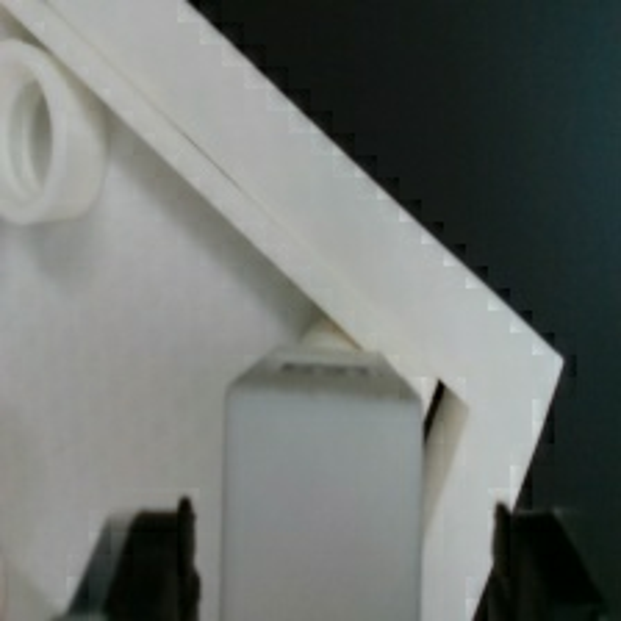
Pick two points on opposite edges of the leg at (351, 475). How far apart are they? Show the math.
Real size: about 2.9 cm
Opposite edges: (225, 475), (420, 475)
Size in pixels = 420 - 225 = 195 px
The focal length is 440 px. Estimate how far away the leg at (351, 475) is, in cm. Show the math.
Distance = focal length * real size / size in pixels = 440 * 2.9 / 195 = 6.5 cm
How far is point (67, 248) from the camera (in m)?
0.166
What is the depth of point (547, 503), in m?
0.159
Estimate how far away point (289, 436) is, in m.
0.066
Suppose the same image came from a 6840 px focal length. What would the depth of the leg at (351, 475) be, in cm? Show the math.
Distance = focal length * real size / size in pixels = 6840 * 2.9 / 195 = 101.7 cm
